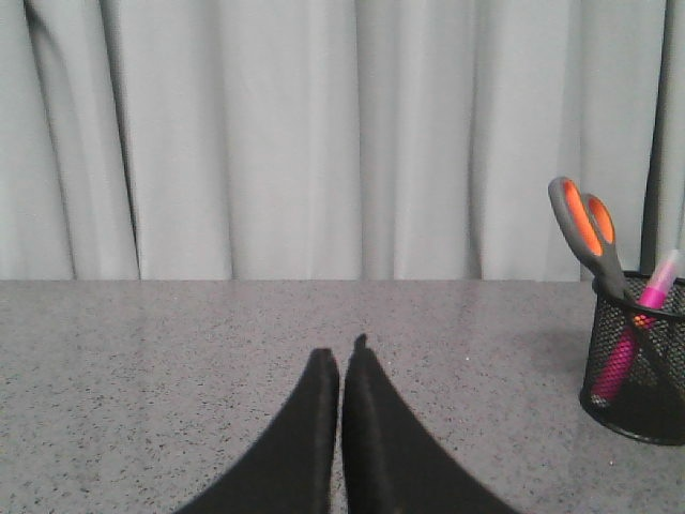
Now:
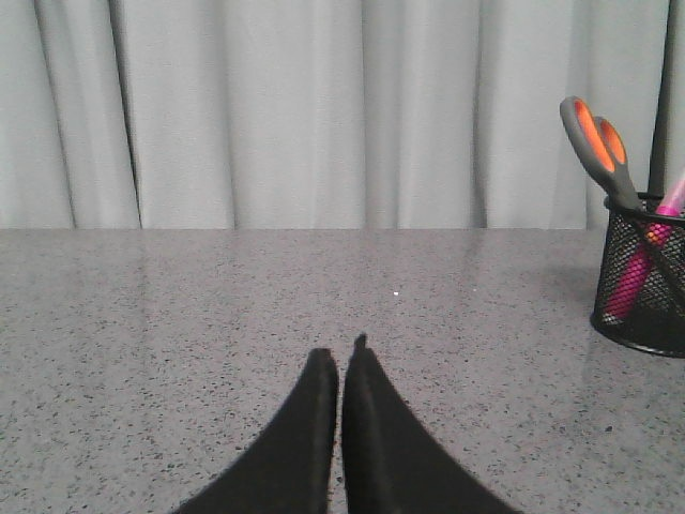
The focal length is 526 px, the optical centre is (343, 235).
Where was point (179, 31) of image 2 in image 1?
[179, 92]
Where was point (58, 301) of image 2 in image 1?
[55, 371]
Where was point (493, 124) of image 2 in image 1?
[488, 178]
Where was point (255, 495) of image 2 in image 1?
on the gripper
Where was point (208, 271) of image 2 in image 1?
[203, 334]
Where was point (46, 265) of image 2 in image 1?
[44, 325]
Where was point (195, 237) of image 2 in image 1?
[192, 290]
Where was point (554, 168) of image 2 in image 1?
[548, 222]
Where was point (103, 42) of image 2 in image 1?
[104, 102]
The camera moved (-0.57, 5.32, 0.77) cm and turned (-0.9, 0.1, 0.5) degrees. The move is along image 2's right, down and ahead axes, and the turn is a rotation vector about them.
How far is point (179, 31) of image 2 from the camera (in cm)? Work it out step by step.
Match in image 1: (179, 92)
Lens distortion: small
Without the rotation = (179, 92) rotated by (0.9, -0.1, -0.5) degrees = (176, 84)
Disparity in y = 84 − 31 = 53 px
Pixels from centre = 84 − 235 = -151 px
Depth = (focal length × move down − pixels from centre × move ahead) / disparity = (526 × 5.32 − (-151) × 0.77) / 53 = (2798.32 − (-116.27)) / 53 = 2914.59 / 53 = 55.0 cm
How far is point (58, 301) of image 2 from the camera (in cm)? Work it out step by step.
Match in image 1: (55, 371)
Lens distortion: small
Without the rotation = (55, 371) rotated by (0.9, -0.1, -0.5) degrees = (56, 365)
Disparity in y = 365 − 301 = 64 px
Pixels from centre = 365 − 235 = 130 px
Depth = (focal length × move down − pixels from centre × move ahead) / disparity = (526 × 5.32 − 130 × 0.77) / 64 = (2798.32 − 100.1) / 64 = 2698.22 / 64 = 42.2 cm
